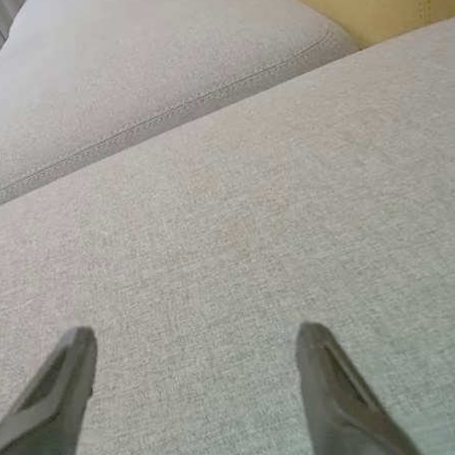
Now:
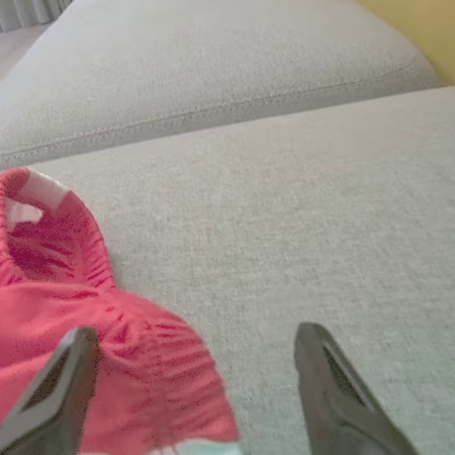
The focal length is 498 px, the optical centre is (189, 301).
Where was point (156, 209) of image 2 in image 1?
[103, 227]
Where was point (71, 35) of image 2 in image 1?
[7, 78]
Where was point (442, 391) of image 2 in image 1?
[360, 329]
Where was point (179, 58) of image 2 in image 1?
[110, 78]
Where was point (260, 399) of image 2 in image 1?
[210, 371]
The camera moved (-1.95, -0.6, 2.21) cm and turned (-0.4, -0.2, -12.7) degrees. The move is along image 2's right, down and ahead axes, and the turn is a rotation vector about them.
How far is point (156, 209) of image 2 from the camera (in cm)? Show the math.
In image 1: (103, 227)
Lens distortion: small
Corrected for the turn = (103, 227) rotated by (0.4, 0.2, 12.7) degrees = (123, 207)
Shift in x = 123 - 156 = -33 px
Pixels from centre = 123 - 189 = -66 px
Depth = (focal length * move right - pixels from centre * move ahead) / shift = (498 * (-1.95) - (-66) * 2.21) / (-33) = (-971.1 - (-145.86)) / (-33) = -825.24 / (-33) = 25.0 cm
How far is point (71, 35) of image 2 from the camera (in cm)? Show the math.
In image 1: (7, 78)
Lens distortion: small
Corrected for the turn = (7, 78) rotated by (0.4, 0.2, 12.7) degrees = (62, 40)
Shift in x = 62 - 71 = -9 px, too small to triangulate
Estimated depth ≈ 77.3 cm
